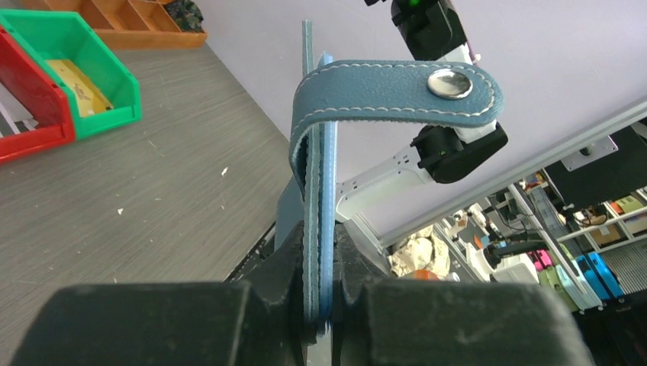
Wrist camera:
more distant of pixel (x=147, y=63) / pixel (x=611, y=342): Pixel (x=611, y=342)
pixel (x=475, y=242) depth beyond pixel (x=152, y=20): 83 centimeters
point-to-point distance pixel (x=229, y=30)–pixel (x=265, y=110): 23 centimeters
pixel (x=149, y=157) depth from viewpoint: 58 centimeters
